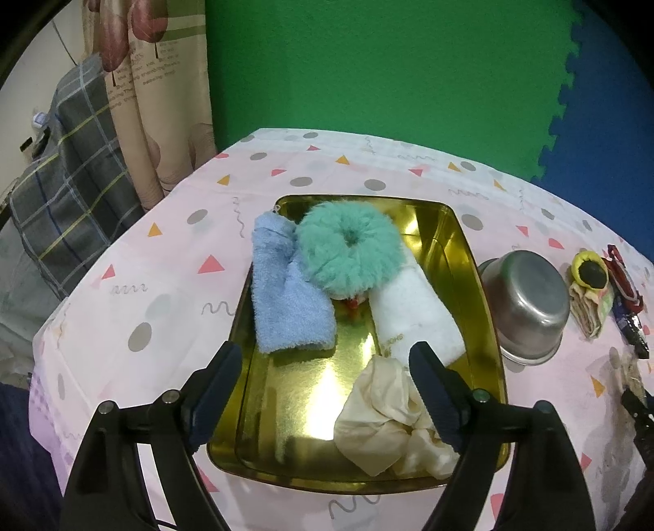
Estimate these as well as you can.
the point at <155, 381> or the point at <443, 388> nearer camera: the point at <443, 388>
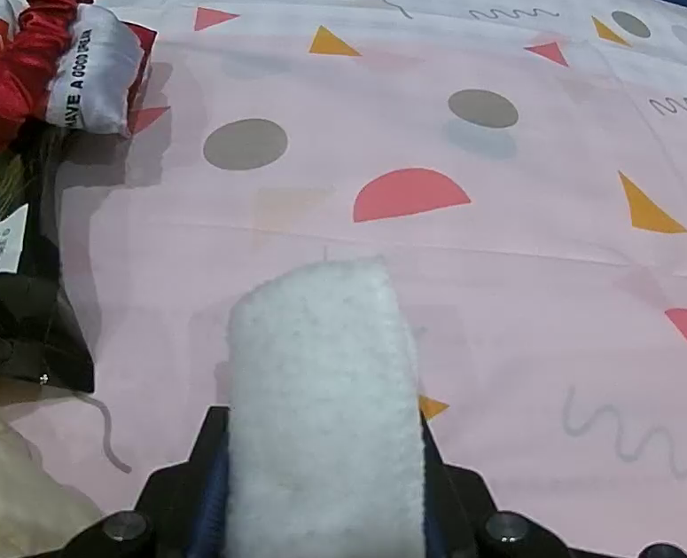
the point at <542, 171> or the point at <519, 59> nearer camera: the point at <542, 171>
